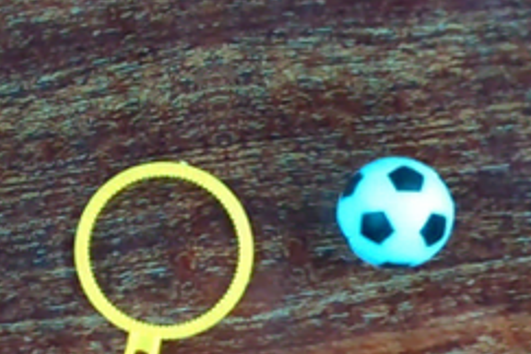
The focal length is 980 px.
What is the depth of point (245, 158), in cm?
32.5
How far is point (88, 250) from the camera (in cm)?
32.3
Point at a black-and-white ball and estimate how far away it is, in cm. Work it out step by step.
Position in the image: (398, 202)
Edges: (337, 211), (453, 211)
Size in the image = 453 - 337 = 116 px
Actual size ≈ 3.4 cm
Distance from the camera = focal length · actual size / size in the image = 980 · 3.4 / 116 = 28.7 cm
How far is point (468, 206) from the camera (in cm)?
32.2
